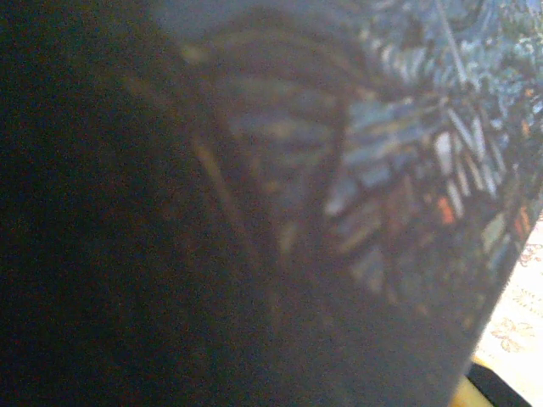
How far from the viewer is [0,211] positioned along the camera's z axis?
0.029 metres

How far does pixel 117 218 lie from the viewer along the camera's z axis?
0.033 meters

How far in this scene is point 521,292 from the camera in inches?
22.15

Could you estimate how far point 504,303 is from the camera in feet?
1.913
